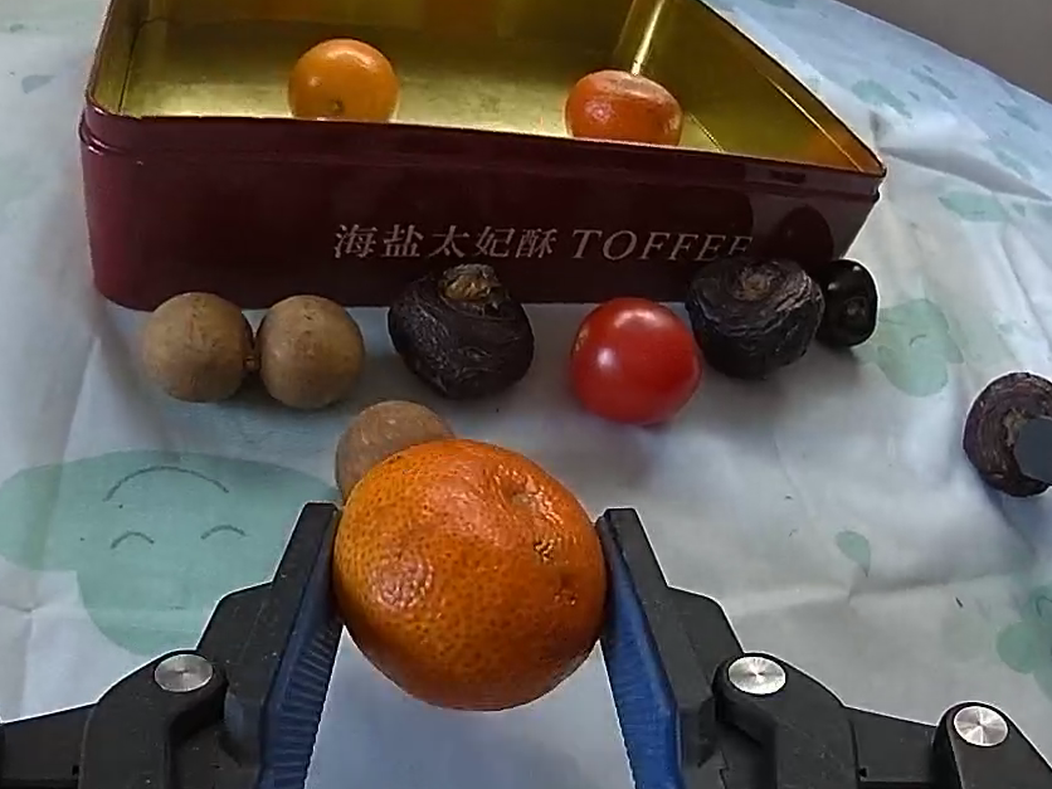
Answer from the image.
How far should the jaws open to grab the mandarin at (471, 575) (centimeters)? Roughly is fine.
-> 4 cm.
Camera distance of the mandarin at (471, 575)?
[A] 6 cm
[B] 10 cm
-> [B]
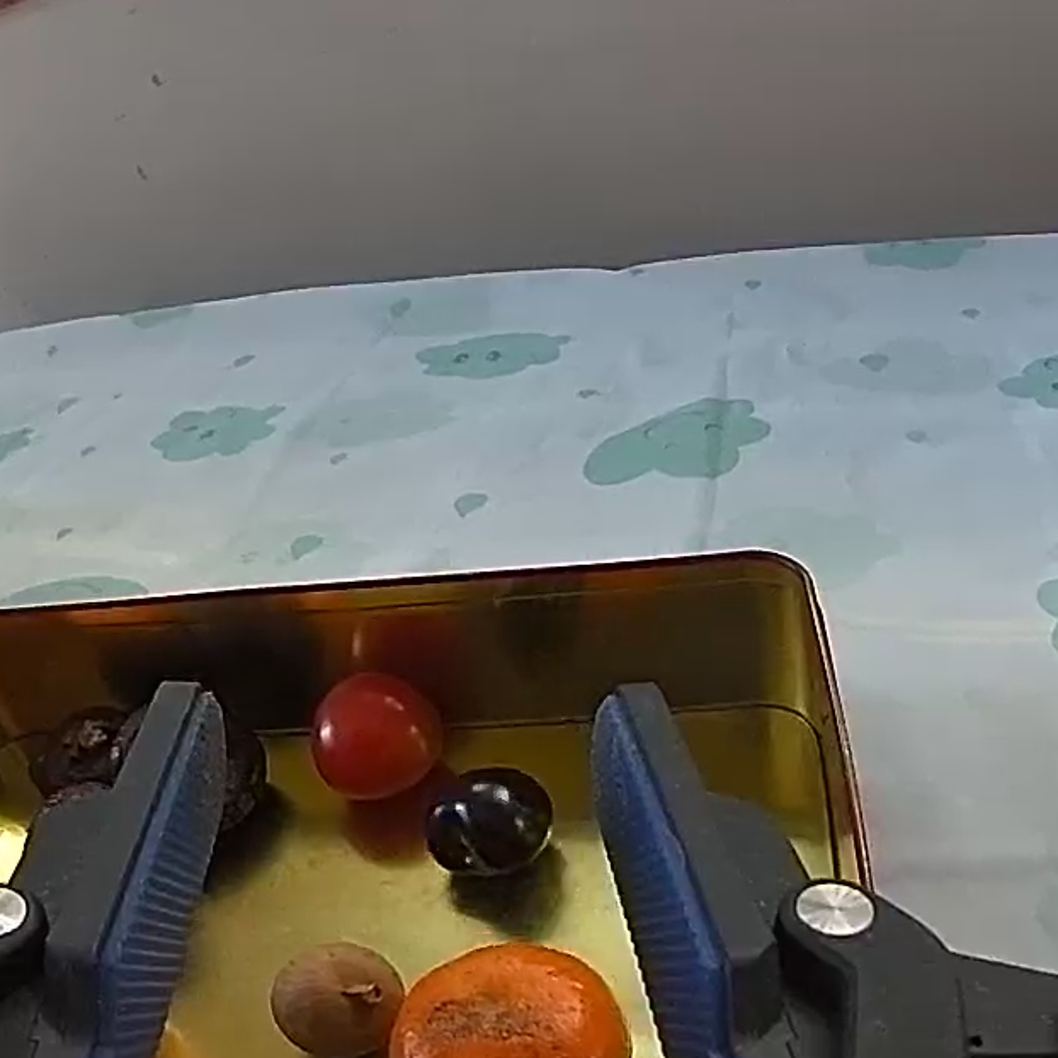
How far should the jaws open to grab the small dark glossy fruit at (492, 819)?
[A] 3 cm
[B] 6 cm
-> [A]
Camera distance of the small dark glossy fruit at (492, 819)?
[A] 60 cm
[B] 21 cm
[C] 36 cm
[D] 12 cm
-> [B]
